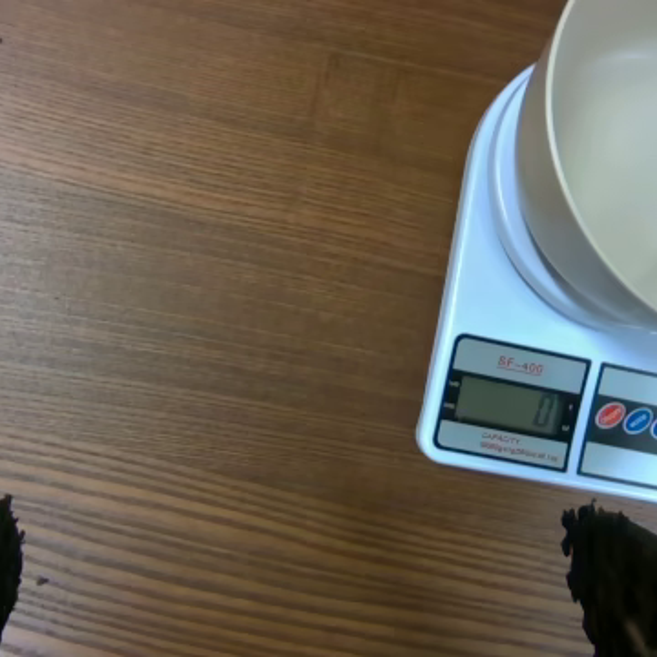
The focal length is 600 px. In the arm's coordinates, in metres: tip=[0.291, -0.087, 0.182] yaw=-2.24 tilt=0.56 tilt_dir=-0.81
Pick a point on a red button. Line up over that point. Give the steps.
Red button: at (608, 417)
Where the gripper would land: (270, 439)
Offset right in the image: about 0.160 m
Offset up in the image: about 0.013 m
Image right, in the arm's axes = (cos(yaw), sin(yaw)) = (cos(-2.24), sin(-2.24)) = (-0.620, -0.784)
Image up, in the arm's axes = (-sin(yaw), cos(yaw)) = (0.784, -0.620)
Move = offset right * image right + offset up * image up = 0.160 * (-0.620, -0.784) + 0.013 * (0.784, -0.620) = (-0.089, -0.134) m
New position = tip + move = (0.291, -0.087) + (-0.089, -0.134) = (0.202, -0.221) m
Length of the move = sqrt((-0.089)^2 + (-0.134)^2) = 0.161 m
Lined up already (within 0.02 m)? 0.161 >= 0.02, so no
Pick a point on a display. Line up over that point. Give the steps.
Display: at (499, 404)
Where the gripper would land: (270, 439)
Offset right in the image: about 0.106 m
Offset up in the image: about 0.019 m
Image right, in the arm's axes = (cos(yaw), sin(yaw)) = (cos(-2.24), sin(-2.24)) = (-0.620, -0.784)
Image up, in the arm's axes = (-sin(yaw), cos(yaw)) = (0.784, -0.620)
Move = offset right * image right + offset up * image up = 0.106 * (-0.620, -0.784) + 0.019 * (0.784, -0.620) = (-0.051, -0.095) m
New position = tip + move = (0.291, -0.087) + (-0.051, -0.095) = (0.240, -0.182) m
Length of the move = sqrt((-0.051)^2 + (-0.095)^2) = 0.108 m
Lined up already (within 0.02 m)? 0.108 >= 0.02, so no
